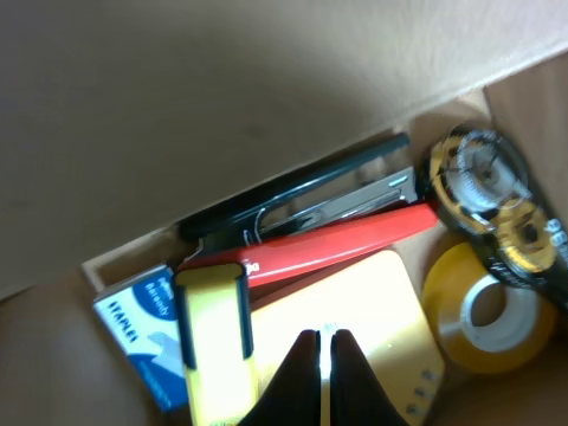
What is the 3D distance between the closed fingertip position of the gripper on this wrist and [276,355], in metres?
0.062

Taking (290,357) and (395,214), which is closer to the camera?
(290,357)

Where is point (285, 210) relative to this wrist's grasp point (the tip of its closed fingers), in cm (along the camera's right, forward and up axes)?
(-0.8, 5.4, 3.5)

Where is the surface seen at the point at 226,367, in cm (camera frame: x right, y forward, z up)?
(-1.9, 13.0, -5.1)

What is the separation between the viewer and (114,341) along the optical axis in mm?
153

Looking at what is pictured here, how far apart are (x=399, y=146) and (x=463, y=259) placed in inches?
2.22

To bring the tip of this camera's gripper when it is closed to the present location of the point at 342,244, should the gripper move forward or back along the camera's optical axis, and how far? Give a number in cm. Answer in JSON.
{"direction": "forward", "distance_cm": 4.4}

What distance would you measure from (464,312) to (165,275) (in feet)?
0.390

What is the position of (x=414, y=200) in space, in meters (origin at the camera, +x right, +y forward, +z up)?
(0.050, 0.143, 0.005)

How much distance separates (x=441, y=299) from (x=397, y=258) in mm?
28

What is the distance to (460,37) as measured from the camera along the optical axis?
0.062m

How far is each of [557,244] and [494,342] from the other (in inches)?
1.95

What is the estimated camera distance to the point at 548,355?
0.505ft

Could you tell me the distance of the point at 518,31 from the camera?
6.2 cm

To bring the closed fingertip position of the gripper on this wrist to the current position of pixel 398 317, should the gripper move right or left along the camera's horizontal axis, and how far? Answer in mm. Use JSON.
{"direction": "right", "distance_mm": 38}

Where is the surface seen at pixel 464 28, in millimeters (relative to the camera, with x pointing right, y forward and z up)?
(30, 62, 31)

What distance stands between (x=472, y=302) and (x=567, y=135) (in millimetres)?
74

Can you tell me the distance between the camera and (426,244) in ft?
0.530

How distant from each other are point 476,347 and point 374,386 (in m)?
0.112

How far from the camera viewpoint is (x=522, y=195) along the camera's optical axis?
0.135 m

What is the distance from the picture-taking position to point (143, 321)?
14.6cm

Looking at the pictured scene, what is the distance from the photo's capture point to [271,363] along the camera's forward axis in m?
0.152

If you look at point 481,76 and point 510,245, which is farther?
point 510,245

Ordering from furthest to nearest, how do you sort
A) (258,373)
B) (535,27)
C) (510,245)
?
(258,373)
(510,245)
(535,27)

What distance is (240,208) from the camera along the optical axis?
137mm

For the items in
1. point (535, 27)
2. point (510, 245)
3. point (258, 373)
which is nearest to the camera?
point (535, 27)

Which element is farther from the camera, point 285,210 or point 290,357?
point 285,210
